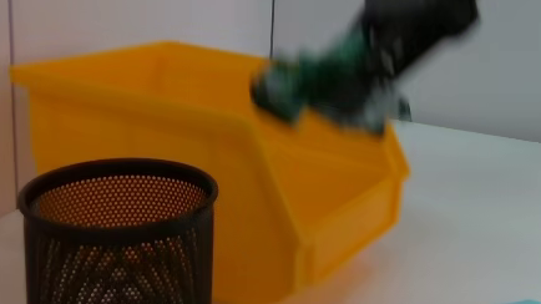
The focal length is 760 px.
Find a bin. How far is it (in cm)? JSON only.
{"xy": [168, 132], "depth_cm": 42.6}
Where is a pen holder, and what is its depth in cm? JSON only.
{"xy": [116, 269], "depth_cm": 30.4}
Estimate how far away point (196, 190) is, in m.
0.365
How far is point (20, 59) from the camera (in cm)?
54.1
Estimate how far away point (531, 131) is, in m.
0.833
